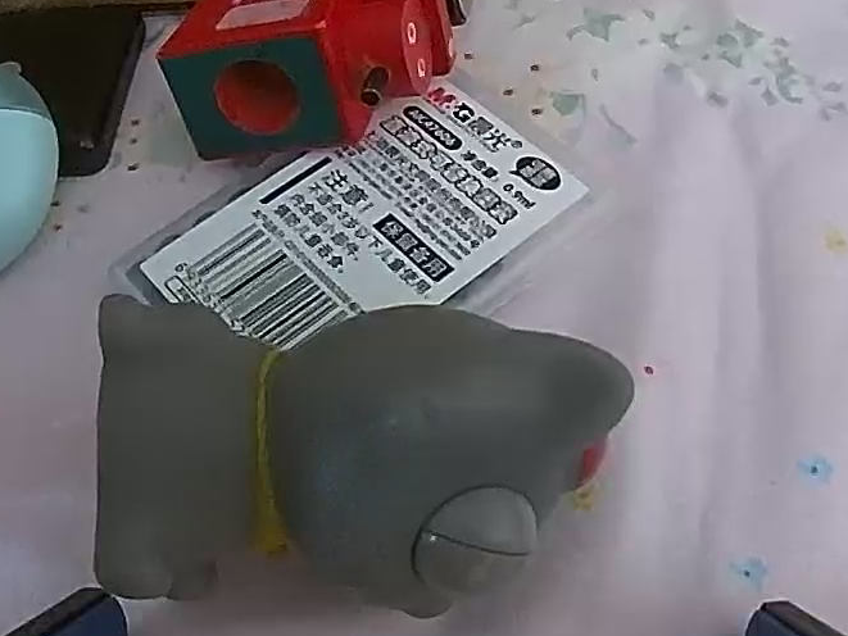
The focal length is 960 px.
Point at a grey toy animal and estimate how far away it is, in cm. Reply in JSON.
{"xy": [344, 455], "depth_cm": 11.9}
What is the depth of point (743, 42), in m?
0.222
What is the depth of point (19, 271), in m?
0.184
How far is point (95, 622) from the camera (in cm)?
12.4
